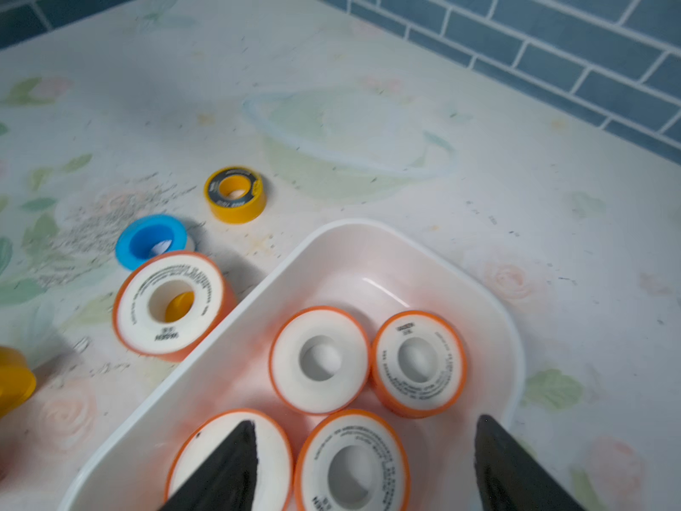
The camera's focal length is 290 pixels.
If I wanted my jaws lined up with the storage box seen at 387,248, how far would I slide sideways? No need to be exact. 2 cm right
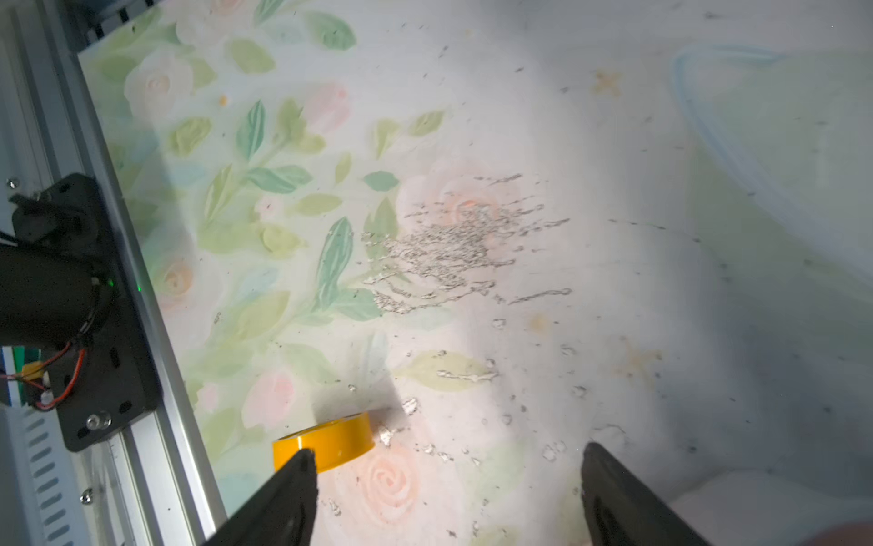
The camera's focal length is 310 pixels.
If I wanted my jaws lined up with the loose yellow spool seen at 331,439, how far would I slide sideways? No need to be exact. 6 cm left
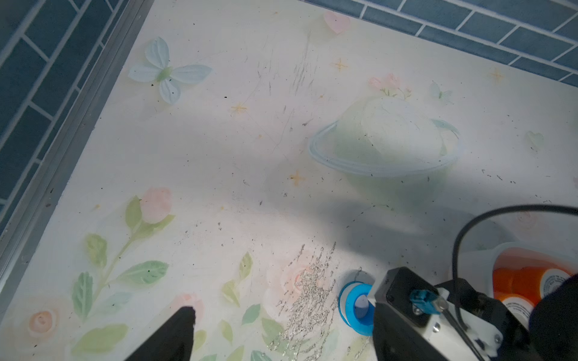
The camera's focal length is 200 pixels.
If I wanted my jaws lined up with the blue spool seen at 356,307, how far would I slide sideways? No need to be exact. 10 cm right
